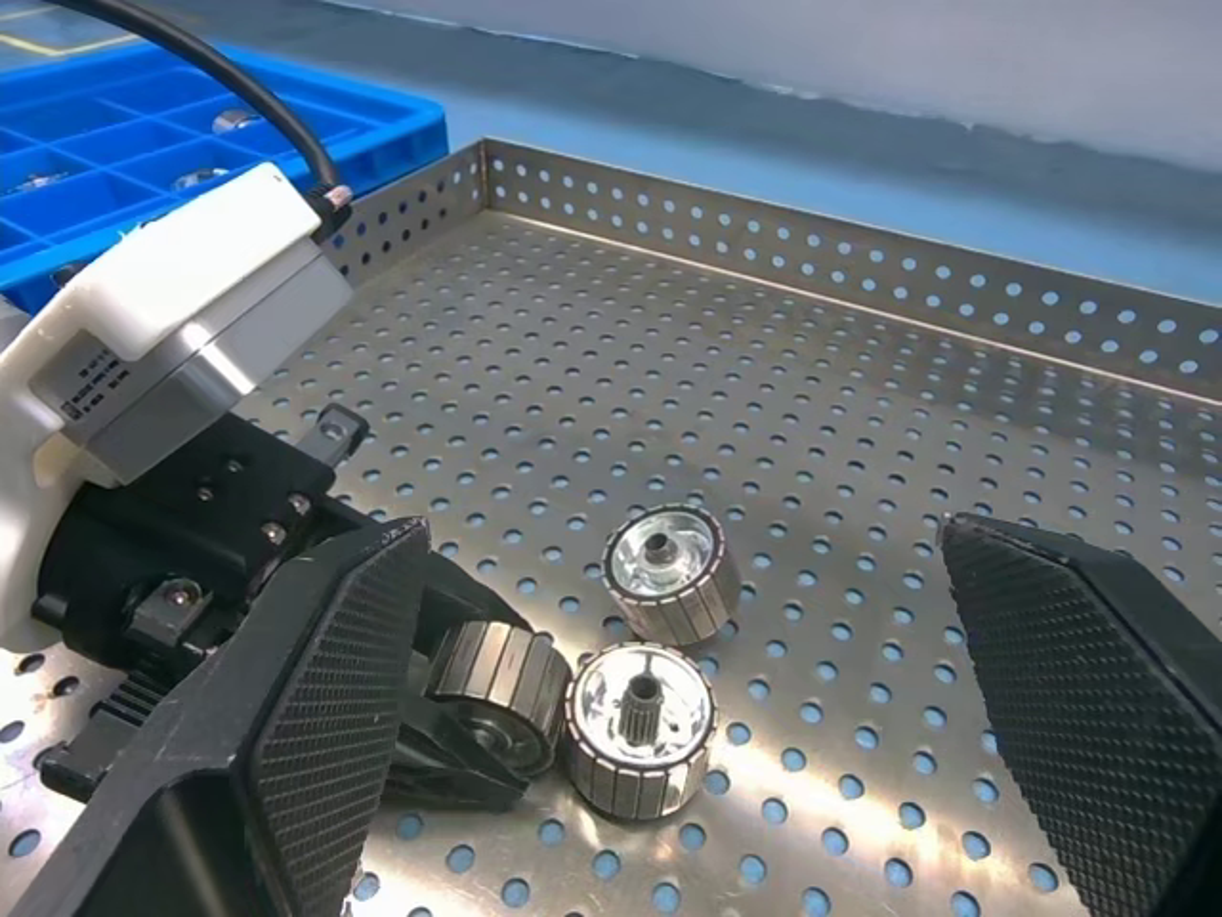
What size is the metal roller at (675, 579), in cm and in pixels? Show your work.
True size ≈ 4.2 cm
Edges: (643, 515), (705, 638)
Size in the image = sqrt((705 - 643)^2 + (638 - 515)^2) = 138 px
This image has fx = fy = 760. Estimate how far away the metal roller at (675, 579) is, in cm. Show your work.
Depth = focal length * true size / size in the image = 760 * 4.2 / 138 = 23.1 cm
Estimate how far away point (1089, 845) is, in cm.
7.1
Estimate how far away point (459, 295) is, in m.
0.38
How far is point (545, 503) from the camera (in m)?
0.28
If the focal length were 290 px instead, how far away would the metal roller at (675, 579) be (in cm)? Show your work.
Depth = focal length * true size / size in the image = 290 * 4.2 / 138 = 8.8 cm
